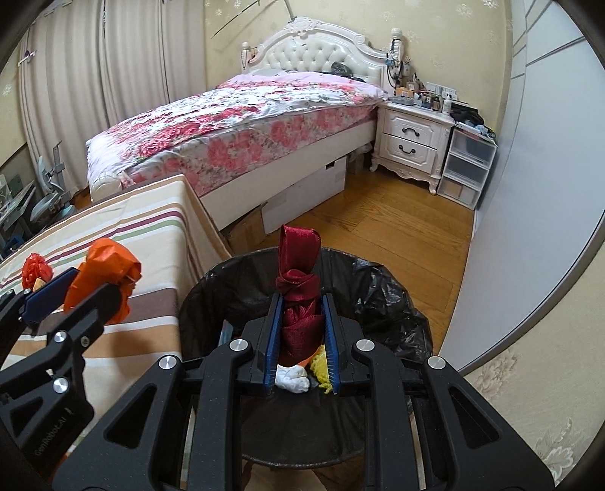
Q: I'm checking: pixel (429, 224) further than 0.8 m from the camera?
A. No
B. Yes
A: B. Yes
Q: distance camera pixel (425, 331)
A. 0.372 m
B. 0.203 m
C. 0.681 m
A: B. 0.203 m
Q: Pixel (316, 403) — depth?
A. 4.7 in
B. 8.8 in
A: B. 8.8 in
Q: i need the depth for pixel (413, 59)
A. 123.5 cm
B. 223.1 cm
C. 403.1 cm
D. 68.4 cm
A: A. 123.5 cm
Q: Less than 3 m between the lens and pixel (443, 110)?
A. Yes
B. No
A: A. Yes
